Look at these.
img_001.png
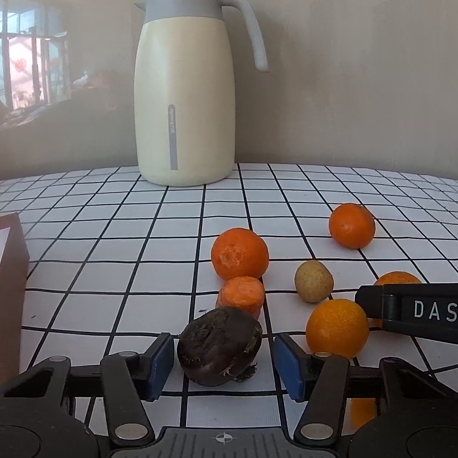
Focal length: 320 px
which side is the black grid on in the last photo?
Left

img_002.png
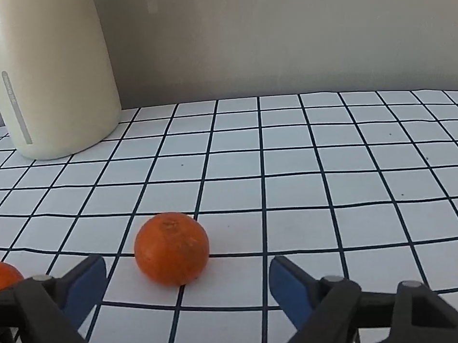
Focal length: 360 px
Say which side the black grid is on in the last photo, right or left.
Right

